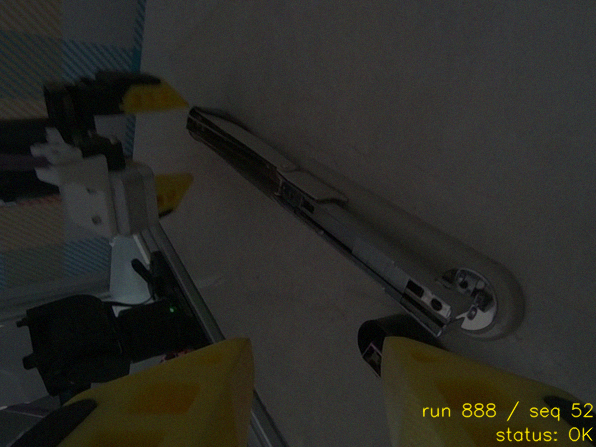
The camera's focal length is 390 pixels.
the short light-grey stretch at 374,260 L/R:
right
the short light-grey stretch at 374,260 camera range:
18.5 cm
